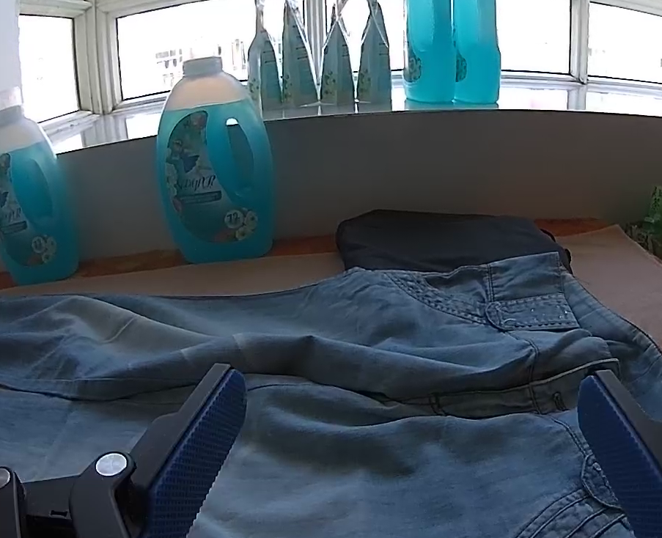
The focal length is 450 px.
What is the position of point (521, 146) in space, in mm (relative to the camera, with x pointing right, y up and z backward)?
(284, 186, -623)

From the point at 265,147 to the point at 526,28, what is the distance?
3.693 ft

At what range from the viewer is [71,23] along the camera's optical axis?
3.572 ft

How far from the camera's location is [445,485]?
25.6 centimetres

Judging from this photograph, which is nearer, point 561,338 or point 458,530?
point 458,530

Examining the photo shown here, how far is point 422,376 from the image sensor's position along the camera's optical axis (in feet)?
1.050

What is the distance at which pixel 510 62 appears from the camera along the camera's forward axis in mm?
1272

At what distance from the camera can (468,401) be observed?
313 millimetres

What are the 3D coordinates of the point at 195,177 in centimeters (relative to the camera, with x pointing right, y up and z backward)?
(-18.0, 11.7, -57.0)

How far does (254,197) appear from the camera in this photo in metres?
0.601

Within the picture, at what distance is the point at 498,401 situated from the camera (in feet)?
1.015

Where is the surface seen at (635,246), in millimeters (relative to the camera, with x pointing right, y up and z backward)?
(445, 30, -559)

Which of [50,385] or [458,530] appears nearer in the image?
[458,530]

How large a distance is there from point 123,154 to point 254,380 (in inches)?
17.90

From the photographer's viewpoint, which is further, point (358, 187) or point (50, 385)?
point (358, 187)

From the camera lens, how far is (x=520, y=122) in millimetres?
609

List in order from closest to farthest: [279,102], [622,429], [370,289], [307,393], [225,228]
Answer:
[622,429] → [307,393] → [370,289] → [225,228] → [279,102]

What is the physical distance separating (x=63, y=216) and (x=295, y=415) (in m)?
0.534

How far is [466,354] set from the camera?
1.104ft

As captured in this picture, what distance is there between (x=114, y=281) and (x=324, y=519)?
0.469 m

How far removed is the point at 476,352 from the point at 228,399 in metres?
0.268

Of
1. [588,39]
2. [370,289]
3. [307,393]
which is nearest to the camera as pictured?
[307,393]

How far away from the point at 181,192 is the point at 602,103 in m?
0.746
